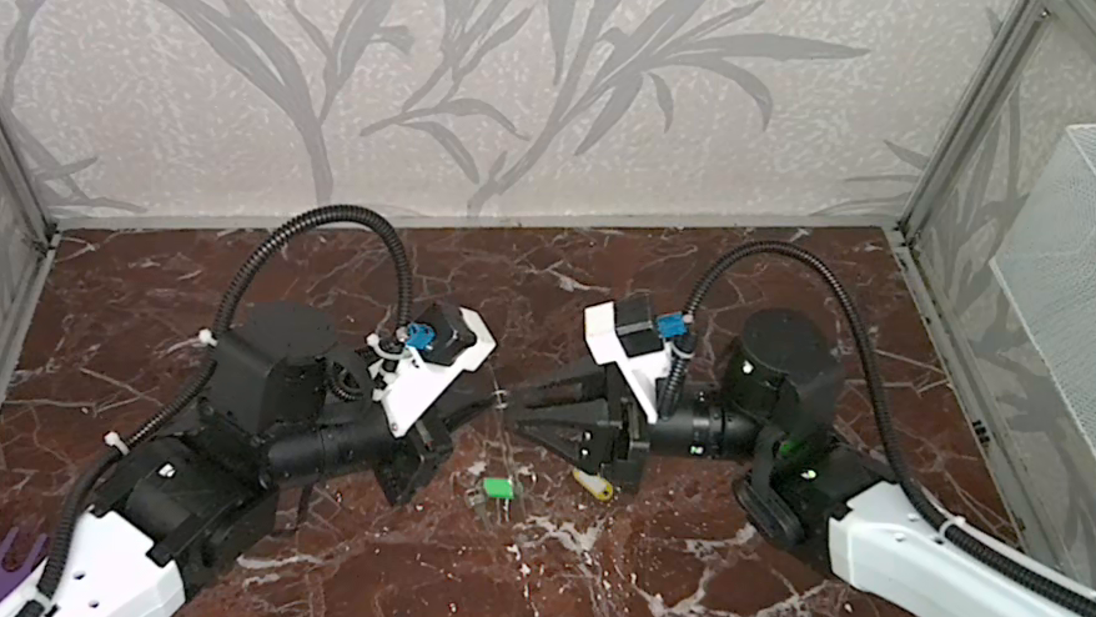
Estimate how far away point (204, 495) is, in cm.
51.9
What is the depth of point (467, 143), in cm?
119.0
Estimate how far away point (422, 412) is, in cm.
60.8
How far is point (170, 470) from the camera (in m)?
0.53
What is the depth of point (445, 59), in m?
1.09
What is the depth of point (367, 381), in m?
0.65
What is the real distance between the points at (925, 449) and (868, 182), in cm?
39.4
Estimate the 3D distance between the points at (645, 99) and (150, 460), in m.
0.81
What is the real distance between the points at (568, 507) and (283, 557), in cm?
30.2
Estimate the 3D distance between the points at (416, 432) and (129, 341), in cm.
62.3
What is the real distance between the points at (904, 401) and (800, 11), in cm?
46.5
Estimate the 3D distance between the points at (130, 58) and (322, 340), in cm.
68.4
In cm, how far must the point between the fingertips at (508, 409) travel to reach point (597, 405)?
7.3
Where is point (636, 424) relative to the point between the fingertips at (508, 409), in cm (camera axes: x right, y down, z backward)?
8.7, 0.6, 4.4
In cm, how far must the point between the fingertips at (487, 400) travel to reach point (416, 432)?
9.9
